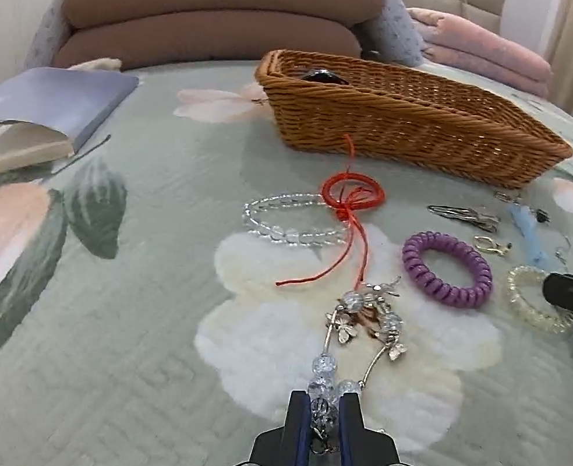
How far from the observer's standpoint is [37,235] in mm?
193

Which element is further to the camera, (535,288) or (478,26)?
(478,26)

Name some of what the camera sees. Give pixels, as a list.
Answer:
- open book (38, 115)
- crystal charm bracelet (364, 321)

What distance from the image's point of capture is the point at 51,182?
0.802ft

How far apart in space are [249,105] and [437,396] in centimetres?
35.5

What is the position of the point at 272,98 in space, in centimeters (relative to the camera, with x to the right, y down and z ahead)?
(-1.2, -10.1, 25.7)

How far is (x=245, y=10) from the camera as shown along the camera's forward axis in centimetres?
60.8

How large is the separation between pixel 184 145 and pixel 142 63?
45.4 centimetres

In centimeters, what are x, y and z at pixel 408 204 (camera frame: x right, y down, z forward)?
(8.3, -2.2, 23.9)

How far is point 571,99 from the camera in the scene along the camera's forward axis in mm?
1544

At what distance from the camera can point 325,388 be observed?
4.90 inches

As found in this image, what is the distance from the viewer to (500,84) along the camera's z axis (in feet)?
3.85

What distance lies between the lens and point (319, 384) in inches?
4.96

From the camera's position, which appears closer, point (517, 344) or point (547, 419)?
point (547, 419)

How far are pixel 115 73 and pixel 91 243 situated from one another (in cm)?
39.6

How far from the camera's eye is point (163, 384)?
123 mm

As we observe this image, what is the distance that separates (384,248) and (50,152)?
0.30 meters

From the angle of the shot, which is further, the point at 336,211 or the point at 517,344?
the point at 336,211
